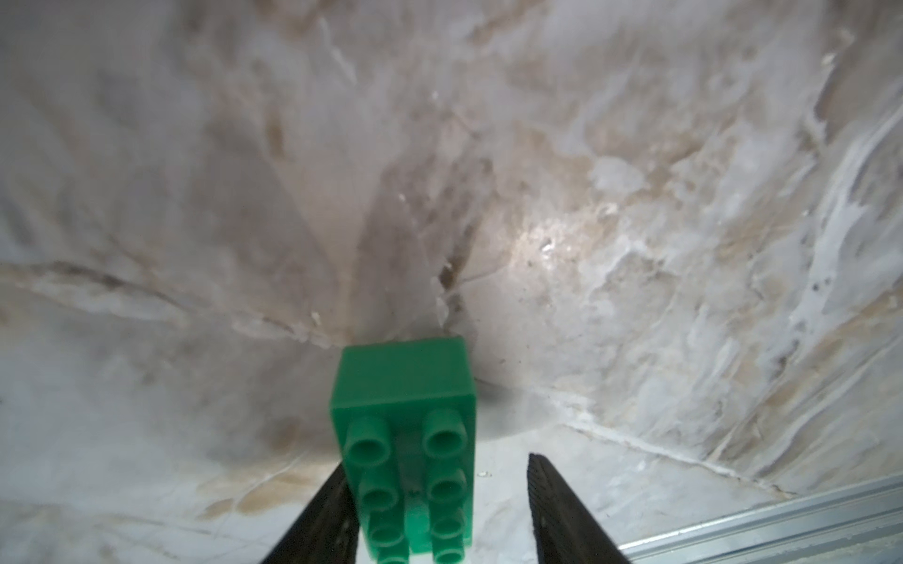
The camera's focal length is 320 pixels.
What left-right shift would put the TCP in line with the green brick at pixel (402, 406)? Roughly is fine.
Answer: 1 centimeter left
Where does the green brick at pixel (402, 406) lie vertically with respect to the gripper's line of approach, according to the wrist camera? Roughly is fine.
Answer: 4 centimeters up
